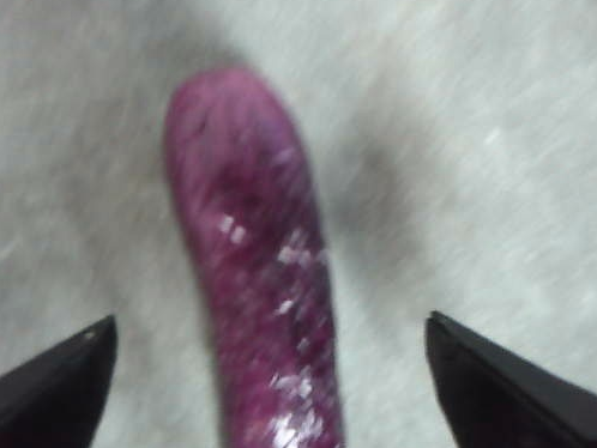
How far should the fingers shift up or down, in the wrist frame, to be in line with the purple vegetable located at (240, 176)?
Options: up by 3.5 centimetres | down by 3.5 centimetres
up by 3.5 centimetres
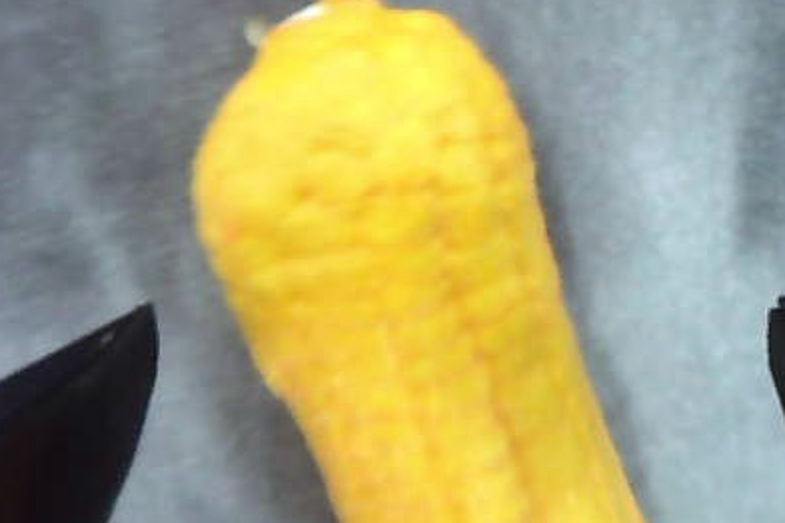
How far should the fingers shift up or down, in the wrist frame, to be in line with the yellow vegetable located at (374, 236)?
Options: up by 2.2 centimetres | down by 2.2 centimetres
up by 2.2 centimetres
